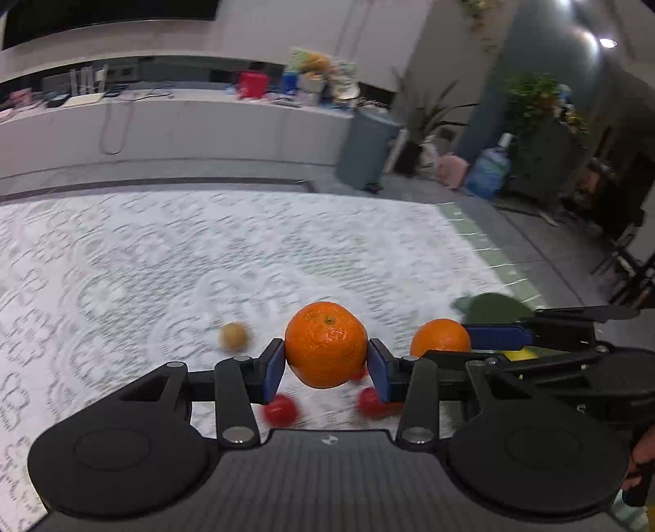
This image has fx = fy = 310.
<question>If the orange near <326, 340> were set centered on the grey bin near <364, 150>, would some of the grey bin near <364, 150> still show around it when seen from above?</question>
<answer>Yes</answer>
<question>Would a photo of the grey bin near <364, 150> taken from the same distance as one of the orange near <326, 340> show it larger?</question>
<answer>Yes</answer>
